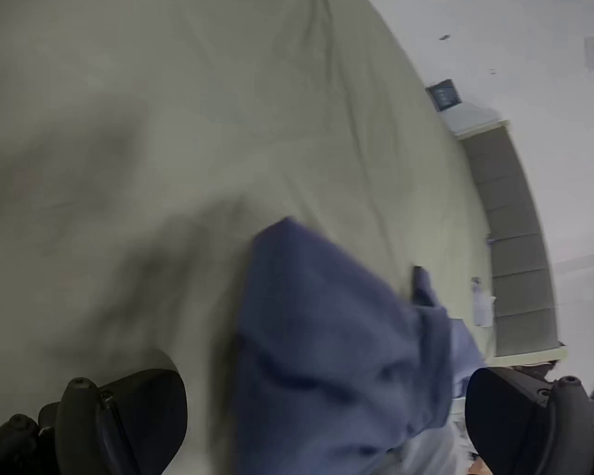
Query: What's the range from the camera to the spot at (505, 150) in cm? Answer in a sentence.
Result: Its depth is about 104.3 centimetres.
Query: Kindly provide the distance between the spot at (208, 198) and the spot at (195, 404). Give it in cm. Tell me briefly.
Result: approx 9.3 centimetres
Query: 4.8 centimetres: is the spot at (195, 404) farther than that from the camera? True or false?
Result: True.
